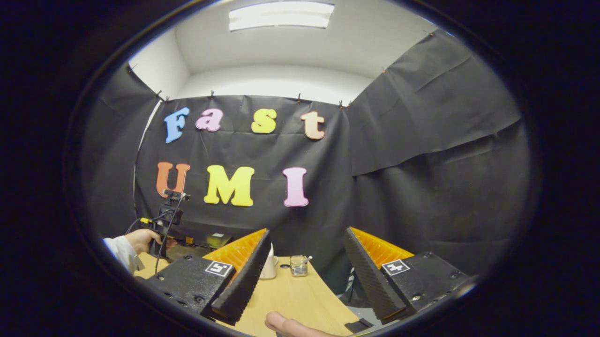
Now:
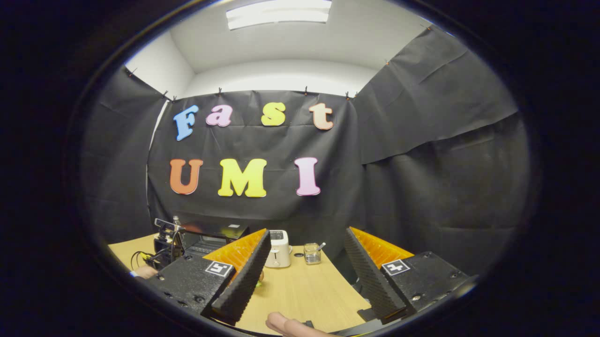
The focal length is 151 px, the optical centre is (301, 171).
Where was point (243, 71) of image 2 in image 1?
[238, 75]
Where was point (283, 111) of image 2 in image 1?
[274, 118]
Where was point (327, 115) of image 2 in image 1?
[319, 124]
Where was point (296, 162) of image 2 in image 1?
[285, 171]
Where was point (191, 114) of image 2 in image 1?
[182, 116]
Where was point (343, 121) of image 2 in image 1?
[335, 131]
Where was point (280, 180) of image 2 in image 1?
[267, 190]
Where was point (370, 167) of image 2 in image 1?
[361, 179]
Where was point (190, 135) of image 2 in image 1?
[179, 138]
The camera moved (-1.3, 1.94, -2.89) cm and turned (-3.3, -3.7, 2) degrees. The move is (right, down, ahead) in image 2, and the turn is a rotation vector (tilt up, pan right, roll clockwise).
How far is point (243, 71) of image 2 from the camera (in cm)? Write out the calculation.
Same point in image 1: (238, 75)
Lens distortion: too large to triangulate
Depth by eye ~ 118.3 cm
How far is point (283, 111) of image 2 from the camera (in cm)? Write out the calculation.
Same point in image 1: (274, 118)
Lens distortion: too large to triangulate
Depth by eye ~ 118.3 cm
